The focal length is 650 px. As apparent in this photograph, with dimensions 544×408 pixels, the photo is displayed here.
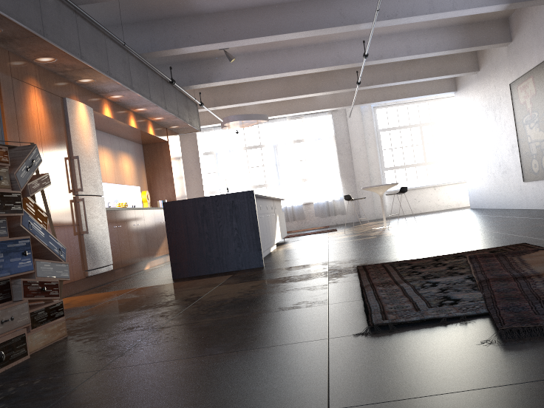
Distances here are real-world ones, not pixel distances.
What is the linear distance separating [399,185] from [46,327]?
18.5m

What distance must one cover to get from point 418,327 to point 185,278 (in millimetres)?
5338

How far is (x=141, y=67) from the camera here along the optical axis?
415 inches

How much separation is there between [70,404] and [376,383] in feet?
4.00

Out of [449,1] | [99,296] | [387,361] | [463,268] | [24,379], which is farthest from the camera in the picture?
[449,1]

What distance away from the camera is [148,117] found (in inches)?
487

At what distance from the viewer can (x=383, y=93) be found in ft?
62.0

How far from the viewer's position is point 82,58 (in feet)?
25.9

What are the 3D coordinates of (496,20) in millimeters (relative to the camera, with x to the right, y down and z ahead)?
(4591, -3771, 13029)

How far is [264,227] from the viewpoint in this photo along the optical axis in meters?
10.1

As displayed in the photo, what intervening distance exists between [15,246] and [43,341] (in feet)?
2.06

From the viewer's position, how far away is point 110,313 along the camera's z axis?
5.53m

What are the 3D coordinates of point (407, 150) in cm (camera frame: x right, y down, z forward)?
(458, -181, 2182)

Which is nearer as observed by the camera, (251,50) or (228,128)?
(251,50)

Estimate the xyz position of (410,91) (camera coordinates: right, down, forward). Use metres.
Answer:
(4.05, -3.30, 18.84)

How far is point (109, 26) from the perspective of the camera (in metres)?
10.7

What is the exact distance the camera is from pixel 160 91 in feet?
38.2

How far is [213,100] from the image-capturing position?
1644 cm

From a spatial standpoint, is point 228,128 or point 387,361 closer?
point 387,361

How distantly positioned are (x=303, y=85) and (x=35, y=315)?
12793 mm

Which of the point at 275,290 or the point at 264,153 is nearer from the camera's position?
the point at 275,290

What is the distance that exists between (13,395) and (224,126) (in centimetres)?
1168

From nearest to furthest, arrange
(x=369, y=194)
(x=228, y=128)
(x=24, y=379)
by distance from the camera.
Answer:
(x=24, y=379) → (x=228, y=128) → (x=369, y=194)
